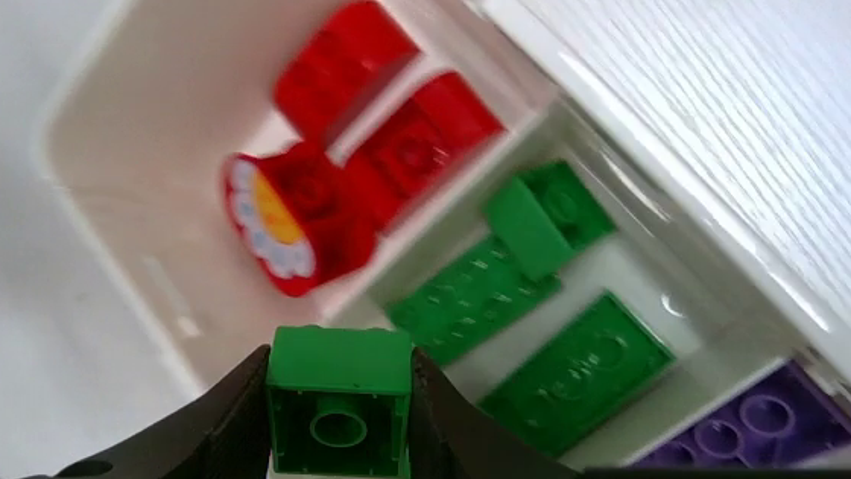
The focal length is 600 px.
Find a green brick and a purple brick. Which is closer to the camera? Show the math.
Green brick: at (479, 294), depth ~ 22.5 cm
Purple brick: at (783, 421), depth ~ 17.1 cm
Comparison: 17.1 < 22.5
Answer: purple brick
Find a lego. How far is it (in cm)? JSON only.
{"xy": [338, 383], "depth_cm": 12.5}
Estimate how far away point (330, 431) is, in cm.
13.8
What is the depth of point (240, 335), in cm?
21.8
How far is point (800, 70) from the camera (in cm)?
19.1
